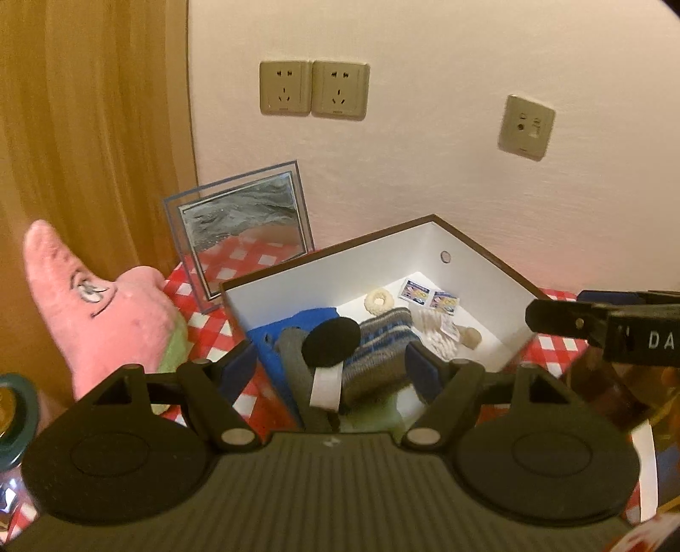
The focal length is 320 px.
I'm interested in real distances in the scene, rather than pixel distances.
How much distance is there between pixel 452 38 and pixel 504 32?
0.272ft

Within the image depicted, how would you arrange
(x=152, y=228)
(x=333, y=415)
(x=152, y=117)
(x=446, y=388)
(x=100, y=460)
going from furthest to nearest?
(x=152, y=228) → (x=152, y=117) → (x=333, y=415) → (x=446, y=388) → (x=100, y=460)

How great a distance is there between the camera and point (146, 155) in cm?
39.4

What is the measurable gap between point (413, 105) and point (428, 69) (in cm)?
6.2

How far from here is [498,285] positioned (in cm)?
40.5

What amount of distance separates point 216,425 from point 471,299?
46.5 cm

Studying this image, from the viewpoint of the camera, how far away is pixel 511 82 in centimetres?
34.9

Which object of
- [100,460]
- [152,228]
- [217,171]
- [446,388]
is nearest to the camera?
[100,460]

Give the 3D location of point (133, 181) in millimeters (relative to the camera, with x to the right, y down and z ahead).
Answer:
(-282, -129, 379)

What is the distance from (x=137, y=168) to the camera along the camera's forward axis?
38.1cm

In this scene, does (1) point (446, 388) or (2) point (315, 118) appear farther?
(2) point (315, 118)

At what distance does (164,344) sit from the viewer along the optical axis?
0.947 ft

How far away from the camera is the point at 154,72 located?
0.348 metres

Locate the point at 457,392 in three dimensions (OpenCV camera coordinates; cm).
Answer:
(3.5, 3.3, 7.8)

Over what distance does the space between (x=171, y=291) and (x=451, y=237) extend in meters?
0.451

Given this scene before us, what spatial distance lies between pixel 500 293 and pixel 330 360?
25.8 centimetres

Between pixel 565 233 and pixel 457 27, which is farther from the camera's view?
pixel 565 233

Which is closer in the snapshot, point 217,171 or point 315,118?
point 315,118

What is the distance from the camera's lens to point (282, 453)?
5.6cm

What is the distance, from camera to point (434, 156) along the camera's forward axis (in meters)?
0.452

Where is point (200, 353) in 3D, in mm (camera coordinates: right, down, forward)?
(-173, 109, 387)

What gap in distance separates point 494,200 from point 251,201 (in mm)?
386

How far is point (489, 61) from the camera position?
34.0cm
